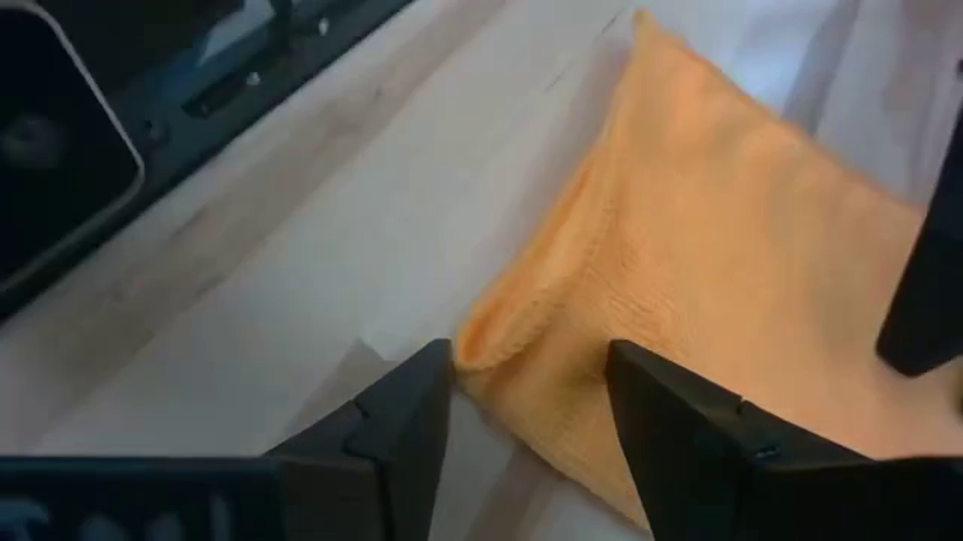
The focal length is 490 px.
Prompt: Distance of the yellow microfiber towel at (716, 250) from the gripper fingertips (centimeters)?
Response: 7.7 cm

